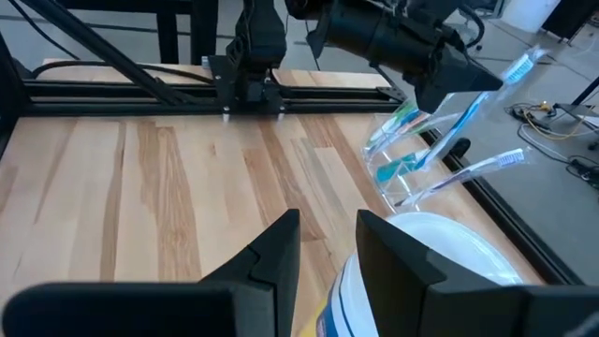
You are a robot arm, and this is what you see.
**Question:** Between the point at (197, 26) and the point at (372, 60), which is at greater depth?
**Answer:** point at (197, 26)

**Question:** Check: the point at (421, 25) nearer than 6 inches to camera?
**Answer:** no

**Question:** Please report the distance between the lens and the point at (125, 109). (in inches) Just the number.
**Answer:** 19.8

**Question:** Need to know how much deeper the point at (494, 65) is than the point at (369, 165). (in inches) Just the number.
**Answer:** 122.0

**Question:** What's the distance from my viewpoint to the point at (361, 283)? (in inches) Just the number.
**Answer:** 6.5

